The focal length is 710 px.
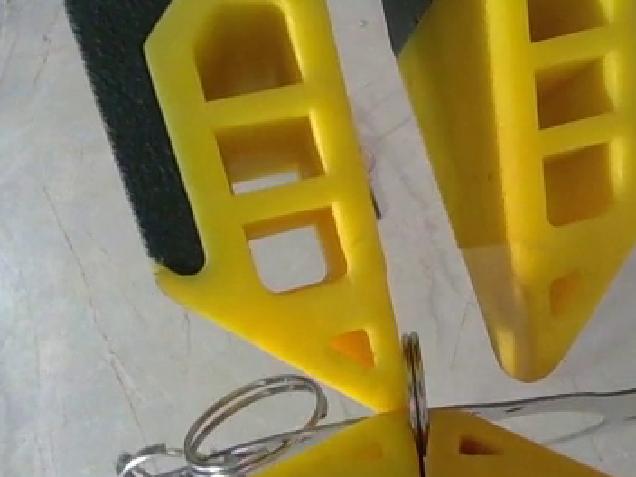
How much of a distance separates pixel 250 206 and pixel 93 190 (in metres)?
0.264

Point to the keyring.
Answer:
[416,376]

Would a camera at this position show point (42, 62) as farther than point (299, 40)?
Yes

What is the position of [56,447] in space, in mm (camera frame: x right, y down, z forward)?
(-102, 82, 303)

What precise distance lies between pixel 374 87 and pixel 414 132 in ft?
0.099

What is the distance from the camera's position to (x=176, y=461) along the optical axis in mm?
300

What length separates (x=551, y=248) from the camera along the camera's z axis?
91 mm

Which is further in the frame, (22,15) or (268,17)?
(22,15)

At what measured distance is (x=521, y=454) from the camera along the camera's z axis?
77 mm

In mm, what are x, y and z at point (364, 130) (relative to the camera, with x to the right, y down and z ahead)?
(22, -51, 337)

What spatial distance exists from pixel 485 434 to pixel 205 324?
24.1 cm

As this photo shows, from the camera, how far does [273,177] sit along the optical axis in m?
0.090

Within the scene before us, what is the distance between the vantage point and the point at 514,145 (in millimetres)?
87

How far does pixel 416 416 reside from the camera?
0.292 feet

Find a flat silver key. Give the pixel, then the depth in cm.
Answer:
(618, 409), 30.3 cm

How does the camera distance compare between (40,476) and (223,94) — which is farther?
(40,476)

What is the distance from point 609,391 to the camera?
0.305 meters

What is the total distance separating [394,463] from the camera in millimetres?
78
